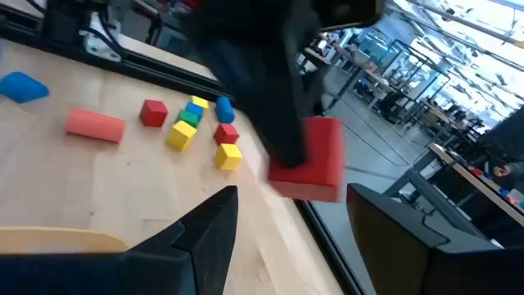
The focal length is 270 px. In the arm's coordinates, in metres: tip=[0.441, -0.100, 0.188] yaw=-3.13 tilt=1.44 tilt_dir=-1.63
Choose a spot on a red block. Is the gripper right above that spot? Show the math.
Red block: at (315, 159)
Where the gripper would land: (289, 193)
Offset right in the picture ≈ 0.002 m
Offset up in the picture ≈ 0.006 m
Picture right, in the arm's axes = (cos(yaw), sin(yaw)) = (cos(-3.13), sin(-3.13)) = (-1.000, -0.012)
Picture up, in the arm's axes = (-sin(yaw), cos(yaw)) = (0.012, -1.000)
Move = offset right × picture right + offset up × picture up = 0.002 × (-1.000, -0.012) + 0.006 × (0.012, -1.000) = (-0.002, -0.006) m
New position = tip + move = (0.441, -0.100) + (-0.002, -0.006) = (0.439, -0.106) m
Length of the move = √((-0.002)² + (-0.006)²) = 0.006 m
Lined up (within 0.02 m)? 0.006 < 0.02, so yes
